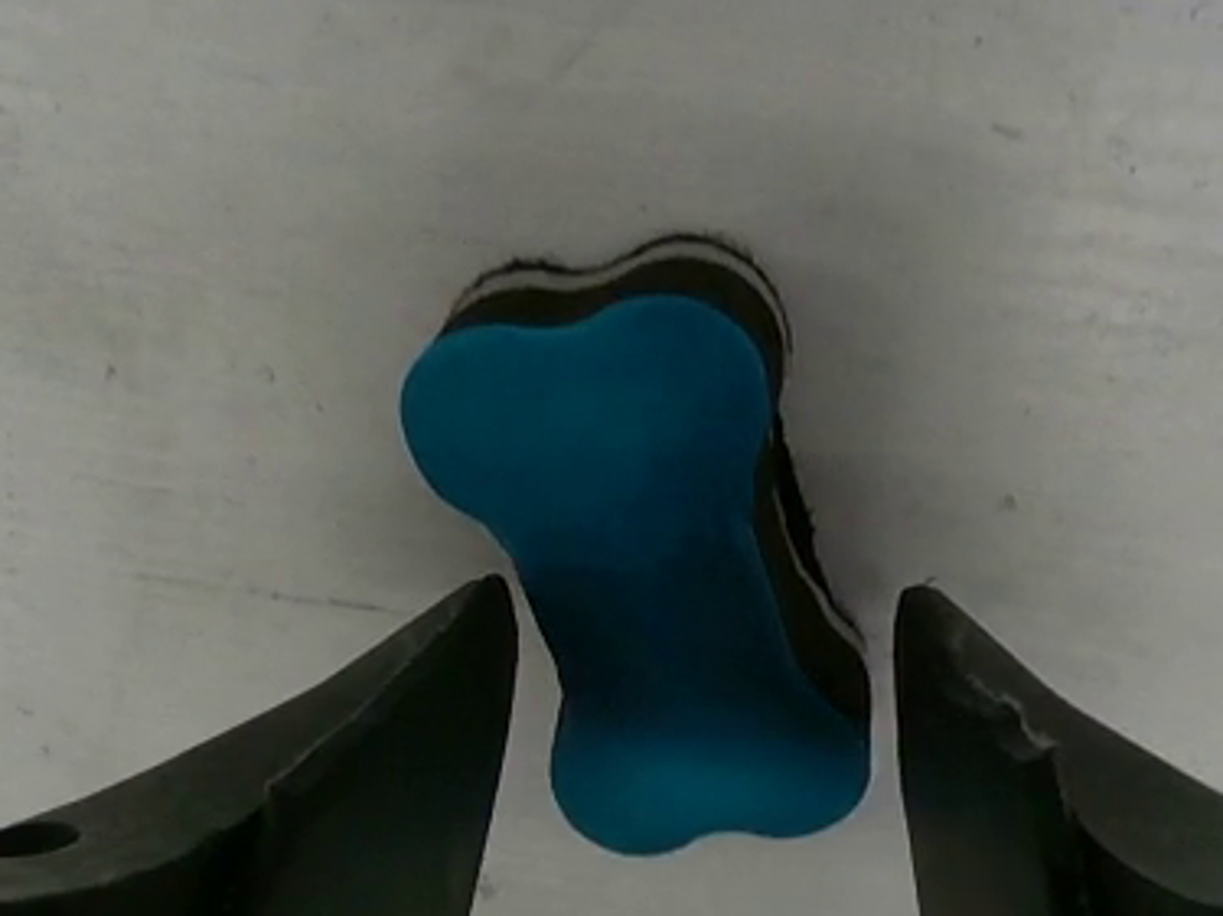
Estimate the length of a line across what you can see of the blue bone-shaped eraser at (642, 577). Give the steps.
Physical span ≈ 7.0 cm
Opposite edges: (569, 268), (704, 836)
Apparent span = √((704 − 569)² + (836 − 268)²) = 584 px
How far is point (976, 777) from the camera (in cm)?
9.5
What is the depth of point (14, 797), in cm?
18.8
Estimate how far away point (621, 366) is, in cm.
12.6
